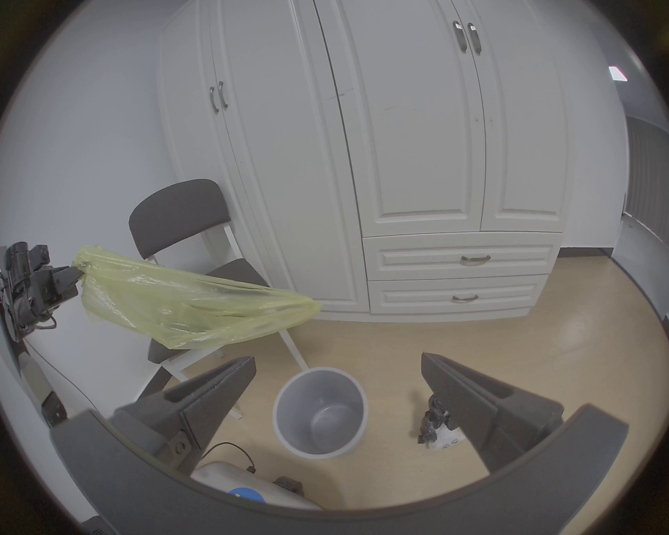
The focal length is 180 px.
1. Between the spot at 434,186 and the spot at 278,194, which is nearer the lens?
spot at 434,186
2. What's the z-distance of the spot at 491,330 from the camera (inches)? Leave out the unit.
25
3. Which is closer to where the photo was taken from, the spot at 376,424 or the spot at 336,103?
spot at 336,103
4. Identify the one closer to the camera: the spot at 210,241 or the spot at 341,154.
spot at 341,154
